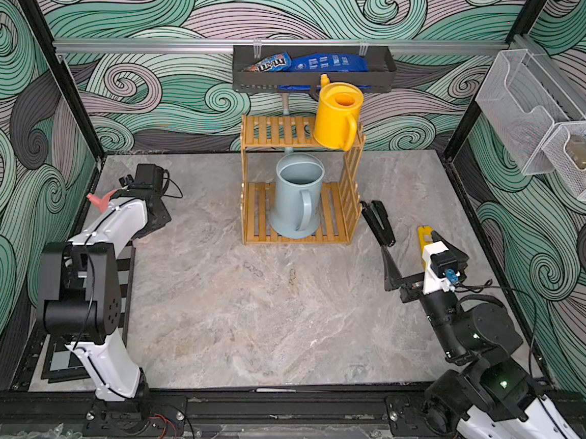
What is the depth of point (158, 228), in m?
0.88
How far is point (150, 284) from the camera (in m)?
0.94
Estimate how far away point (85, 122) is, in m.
1.15
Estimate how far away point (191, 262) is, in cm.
97.6
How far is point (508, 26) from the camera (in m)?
0.94
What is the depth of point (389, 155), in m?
1.24
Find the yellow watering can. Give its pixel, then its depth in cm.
(335, 127), 79.2 cm
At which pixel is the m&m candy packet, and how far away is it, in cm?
(281, 63), 93.1 cm
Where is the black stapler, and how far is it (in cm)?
(376, 215), 105.4 cm
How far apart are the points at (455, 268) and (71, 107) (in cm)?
106.5
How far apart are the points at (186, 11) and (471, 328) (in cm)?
88.9
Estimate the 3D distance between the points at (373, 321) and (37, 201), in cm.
88.4
